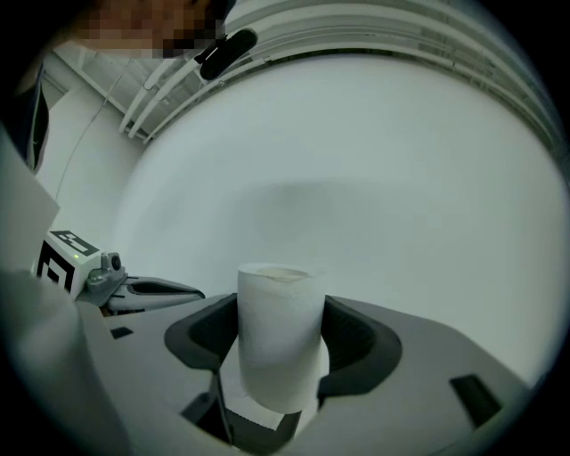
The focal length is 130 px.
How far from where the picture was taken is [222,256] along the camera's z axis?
0.208m

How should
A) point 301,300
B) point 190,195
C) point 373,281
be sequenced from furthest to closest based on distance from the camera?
point 190,195
point 373,281
point 301,300

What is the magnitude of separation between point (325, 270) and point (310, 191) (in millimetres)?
116

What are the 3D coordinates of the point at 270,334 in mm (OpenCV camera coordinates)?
(-8, 60, 63)

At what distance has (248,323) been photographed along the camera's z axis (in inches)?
2.71

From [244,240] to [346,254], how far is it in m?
0.148

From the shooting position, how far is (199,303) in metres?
0.065

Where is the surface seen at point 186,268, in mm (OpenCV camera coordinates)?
(-194, 80, 225)

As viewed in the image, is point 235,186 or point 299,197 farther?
point 235,186

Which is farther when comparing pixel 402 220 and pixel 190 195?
pixel 190 195

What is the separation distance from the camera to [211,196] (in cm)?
26.3

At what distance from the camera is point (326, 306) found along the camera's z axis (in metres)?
0.075

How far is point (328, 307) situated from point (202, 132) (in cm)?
68.2

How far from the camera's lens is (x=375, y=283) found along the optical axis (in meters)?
0.135

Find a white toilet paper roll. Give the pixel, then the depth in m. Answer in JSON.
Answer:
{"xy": [279, 337], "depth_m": 0.063}

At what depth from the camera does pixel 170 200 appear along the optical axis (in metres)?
0.327

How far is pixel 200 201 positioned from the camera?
27.0cm

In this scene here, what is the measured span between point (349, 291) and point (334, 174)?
168 millimetres
